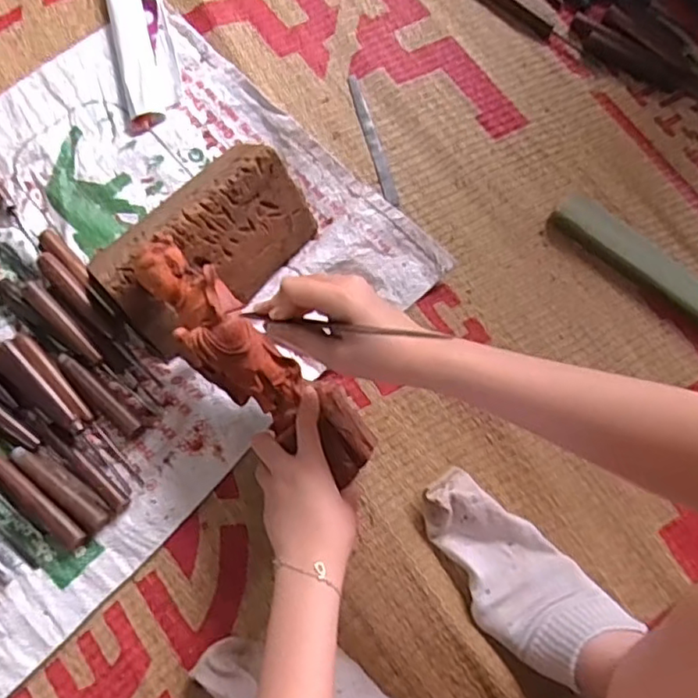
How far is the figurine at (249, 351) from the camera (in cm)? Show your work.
Opposite edges: (138, 249), (362, 468)
Actual size ≈ 27.0 cm
Apparent size = √((362 - 138)² + (468 - 249)²) = 313 px
Focal length ≈ 610 px
Distance = focal length × actual size / apparent size = 610 × 27.0 / 313 = 52.6 cm
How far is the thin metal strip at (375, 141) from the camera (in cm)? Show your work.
Opposite edges: (351, 75), (395, 207)
Actual size ≈ 15.3 cm
Apparent size = √((395 - 351)² + (207 - 75)²) = 139 px
Distance = focal length × actual size / apparent size = 610 × 15.3 / 139 = 67.1 cm
